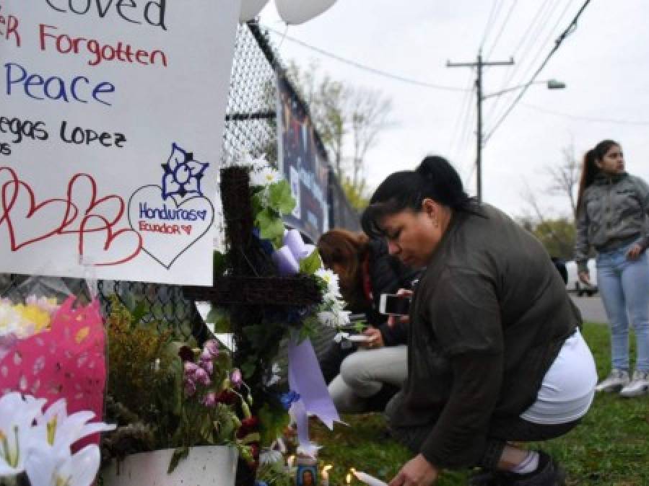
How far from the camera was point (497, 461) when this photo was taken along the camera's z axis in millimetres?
2657

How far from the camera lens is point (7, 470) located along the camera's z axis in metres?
1.12

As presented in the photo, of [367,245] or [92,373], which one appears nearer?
[92,373]

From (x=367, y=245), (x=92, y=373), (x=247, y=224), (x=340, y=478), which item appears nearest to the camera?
(x=92, y=373)

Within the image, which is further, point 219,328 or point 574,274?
point 574,274

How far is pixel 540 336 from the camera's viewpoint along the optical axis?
8.47ft

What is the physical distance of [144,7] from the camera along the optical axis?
180 cm

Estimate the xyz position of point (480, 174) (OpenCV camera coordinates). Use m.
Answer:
(5.51, -2.44, 26.75)

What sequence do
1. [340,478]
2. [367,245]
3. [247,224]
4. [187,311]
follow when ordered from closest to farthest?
1. [247,224]
2. [187,311]
3. [340,478]
4. [367,245]

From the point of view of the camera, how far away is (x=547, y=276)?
2.59m

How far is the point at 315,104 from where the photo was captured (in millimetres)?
33003

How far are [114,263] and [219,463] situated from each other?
580mm

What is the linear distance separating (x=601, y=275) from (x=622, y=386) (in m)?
0.81

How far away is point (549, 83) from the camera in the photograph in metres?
22.8

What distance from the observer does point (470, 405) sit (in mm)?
2384

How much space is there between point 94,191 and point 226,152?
1.65m

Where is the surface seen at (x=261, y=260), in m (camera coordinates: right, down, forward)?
(-0.19, 0.05, 2.35)

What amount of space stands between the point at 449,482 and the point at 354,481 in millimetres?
417

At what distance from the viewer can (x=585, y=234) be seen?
5.46 m

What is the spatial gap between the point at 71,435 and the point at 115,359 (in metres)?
0.61

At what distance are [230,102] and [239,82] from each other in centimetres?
19

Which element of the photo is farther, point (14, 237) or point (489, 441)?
point (489, 441)

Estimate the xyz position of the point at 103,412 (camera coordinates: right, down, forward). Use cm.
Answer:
(-46, 35, 157)
